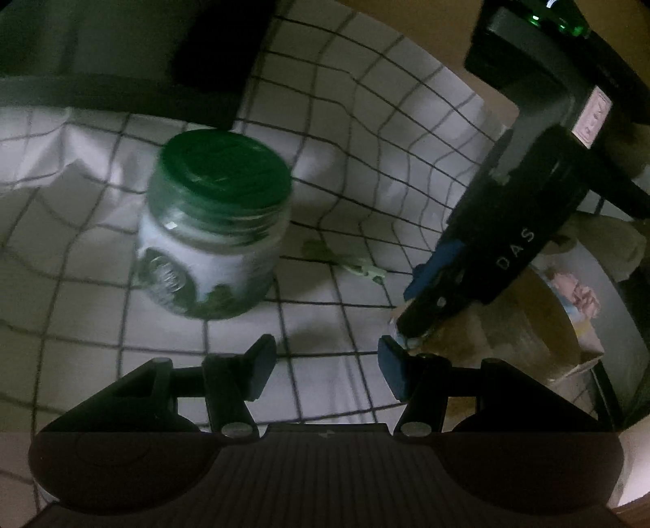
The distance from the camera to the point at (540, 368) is 4.5 inches.
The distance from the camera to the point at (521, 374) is 3.2 inches.
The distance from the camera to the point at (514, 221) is 4.4 inches.
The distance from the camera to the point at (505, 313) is 5.1 inches.
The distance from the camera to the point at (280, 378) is 6.1 inches.
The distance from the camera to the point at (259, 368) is 4.4 inches.
